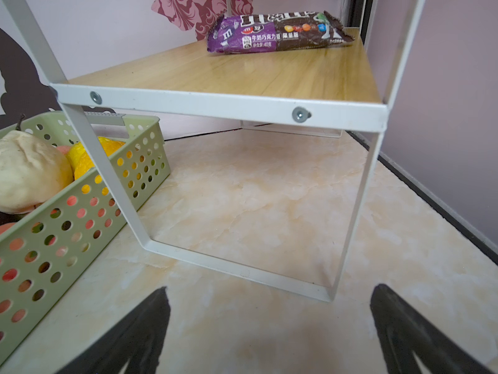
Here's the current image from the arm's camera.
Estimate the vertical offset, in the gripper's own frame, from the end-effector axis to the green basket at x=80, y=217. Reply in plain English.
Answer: The TCP, moving up or down in the end effector's frame to center on the green basket at x=80, y=217, needs to go 1.3 inches down.
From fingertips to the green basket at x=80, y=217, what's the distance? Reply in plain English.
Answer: The distance separating the green basket from the fingertips is 8.2 inches.
